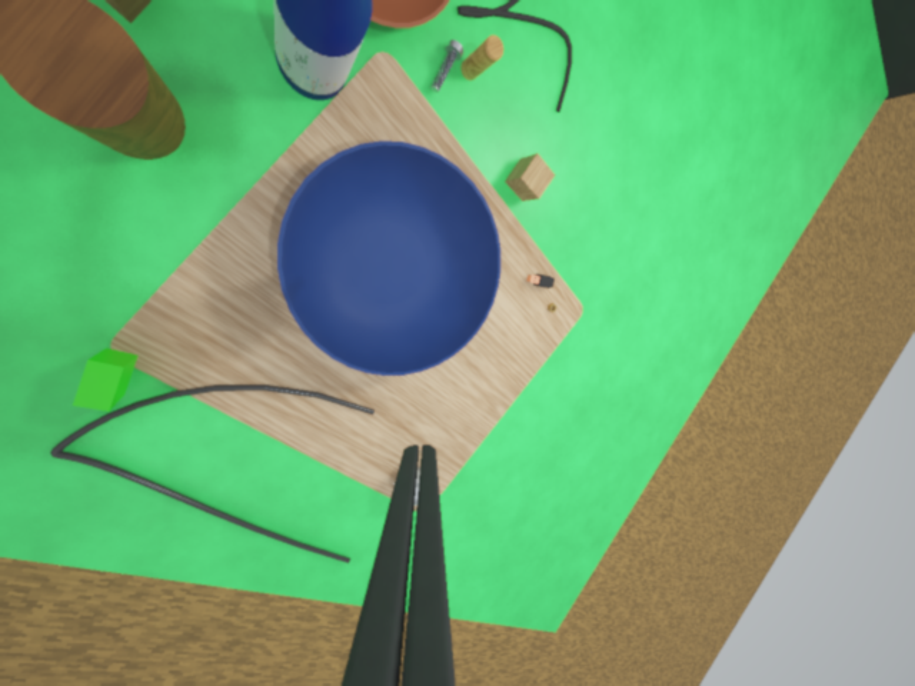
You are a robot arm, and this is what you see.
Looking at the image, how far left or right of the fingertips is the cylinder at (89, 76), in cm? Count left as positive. 16.3
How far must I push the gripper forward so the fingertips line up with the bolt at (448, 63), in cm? 31.7
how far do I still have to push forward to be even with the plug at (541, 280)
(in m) 0.301
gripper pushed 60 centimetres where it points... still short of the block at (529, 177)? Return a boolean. false
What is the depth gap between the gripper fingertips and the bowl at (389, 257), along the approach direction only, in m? 0.250
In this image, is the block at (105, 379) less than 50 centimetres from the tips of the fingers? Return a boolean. true
